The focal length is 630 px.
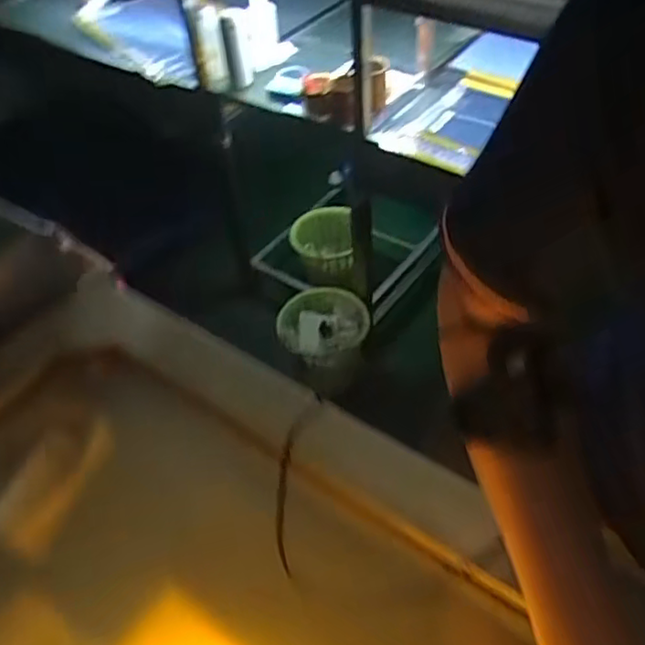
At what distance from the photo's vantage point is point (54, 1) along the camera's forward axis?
2177 millimetres

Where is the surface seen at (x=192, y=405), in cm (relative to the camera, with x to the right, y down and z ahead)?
(-15.4, 9.8, 74.3)

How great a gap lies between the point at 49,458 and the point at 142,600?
21.7 cm

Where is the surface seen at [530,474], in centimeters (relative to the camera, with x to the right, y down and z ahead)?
(14.4, 10.6, 43.6)

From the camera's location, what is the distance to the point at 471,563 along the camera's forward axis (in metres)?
0.56

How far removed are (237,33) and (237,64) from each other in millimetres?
104

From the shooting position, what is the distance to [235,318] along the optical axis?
2135 mm

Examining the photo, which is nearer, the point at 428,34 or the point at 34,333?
the point at 34,333

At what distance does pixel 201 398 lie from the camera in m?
0.73

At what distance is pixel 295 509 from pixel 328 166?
5.461ft

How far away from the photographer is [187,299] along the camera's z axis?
6.759 feet

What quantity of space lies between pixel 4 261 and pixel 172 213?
1.16 m

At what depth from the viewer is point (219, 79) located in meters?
1.58

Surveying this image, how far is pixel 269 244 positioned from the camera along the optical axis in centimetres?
213.3

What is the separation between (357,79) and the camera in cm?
138.1

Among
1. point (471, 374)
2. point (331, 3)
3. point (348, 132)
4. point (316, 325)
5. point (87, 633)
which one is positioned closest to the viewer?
point (471, 374)

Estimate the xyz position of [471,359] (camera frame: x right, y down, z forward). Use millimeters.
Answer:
(99, 24, 415)

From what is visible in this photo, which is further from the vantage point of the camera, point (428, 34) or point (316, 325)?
point (316, 325)

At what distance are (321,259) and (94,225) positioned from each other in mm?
684

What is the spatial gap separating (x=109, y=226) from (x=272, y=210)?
50.7 cm

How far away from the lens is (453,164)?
135.8 cm

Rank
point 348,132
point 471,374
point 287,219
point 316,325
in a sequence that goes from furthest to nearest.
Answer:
point 287,219, point 316,325, point 348,132, point 471,374

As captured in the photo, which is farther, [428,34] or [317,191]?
[317,191]
